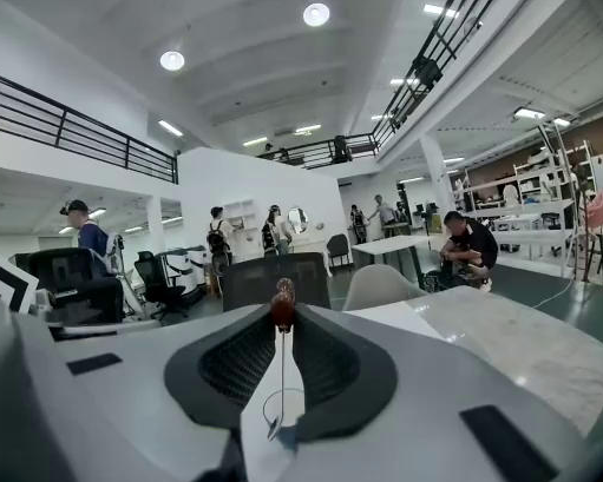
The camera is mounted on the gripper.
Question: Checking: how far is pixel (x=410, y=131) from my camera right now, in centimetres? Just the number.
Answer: 254.1

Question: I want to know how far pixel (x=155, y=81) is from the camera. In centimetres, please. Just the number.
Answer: 233.6

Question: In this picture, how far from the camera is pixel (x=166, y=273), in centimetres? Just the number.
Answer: 230.1

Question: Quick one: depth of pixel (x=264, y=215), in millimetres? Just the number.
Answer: 3320

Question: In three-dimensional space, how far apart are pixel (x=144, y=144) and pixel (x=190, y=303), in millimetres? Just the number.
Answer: 3329

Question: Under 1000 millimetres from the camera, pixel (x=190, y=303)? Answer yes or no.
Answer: No

